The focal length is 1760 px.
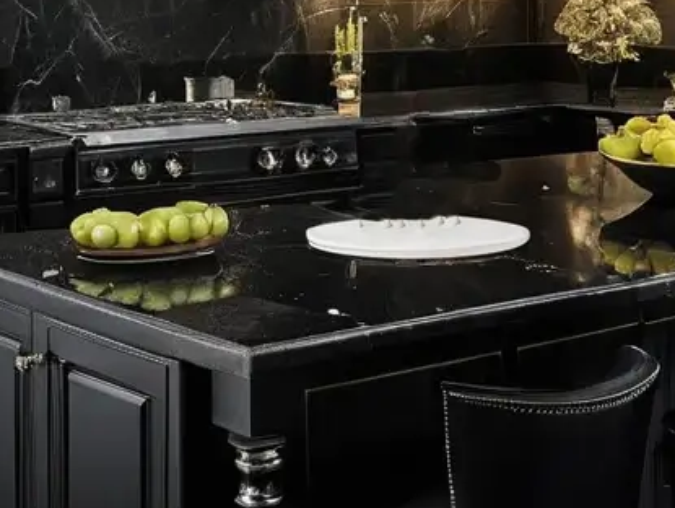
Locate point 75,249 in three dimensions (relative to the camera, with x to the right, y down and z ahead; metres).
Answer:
(-0.55, -0.01, 3.69)

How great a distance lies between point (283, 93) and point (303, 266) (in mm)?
3731

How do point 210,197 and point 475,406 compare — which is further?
point 210,197

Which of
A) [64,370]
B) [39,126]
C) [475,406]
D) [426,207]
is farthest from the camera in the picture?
[39,126]

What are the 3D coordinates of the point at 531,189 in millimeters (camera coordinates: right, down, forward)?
(503, -167, 4568)

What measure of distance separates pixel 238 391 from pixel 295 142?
3.42m

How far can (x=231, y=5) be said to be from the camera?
7.01 metres

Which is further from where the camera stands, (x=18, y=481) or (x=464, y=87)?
(x=464, y=87)

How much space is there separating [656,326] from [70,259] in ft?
4.36

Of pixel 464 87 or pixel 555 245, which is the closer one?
pixel 555 245

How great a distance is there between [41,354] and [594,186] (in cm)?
177

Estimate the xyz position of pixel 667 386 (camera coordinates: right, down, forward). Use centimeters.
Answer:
(76, 30, 405)

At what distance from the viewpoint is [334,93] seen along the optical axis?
7269 mm

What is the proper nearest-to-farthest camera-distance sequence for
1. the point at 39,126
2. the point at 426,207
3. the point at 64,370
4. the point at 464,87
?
the point at 64,370
the point at 426,207
the point at 39,126
the point at 464,87

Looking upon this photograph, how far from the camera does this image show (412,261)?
3.60 m

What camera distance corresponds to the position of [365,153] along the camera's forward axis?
6687 millimetres

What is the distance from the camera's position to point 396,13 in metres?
7.55

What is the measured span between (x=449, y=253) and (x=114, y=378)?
769 mm

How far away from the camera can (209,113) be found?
6456 millimetres

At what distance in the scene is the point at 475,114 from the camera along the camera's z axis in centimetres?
700

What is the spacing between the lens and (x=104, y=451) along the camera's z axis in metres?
3.33

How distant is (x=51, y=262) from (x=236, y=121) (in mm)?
2744

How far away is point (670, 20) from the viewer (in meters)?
7.76
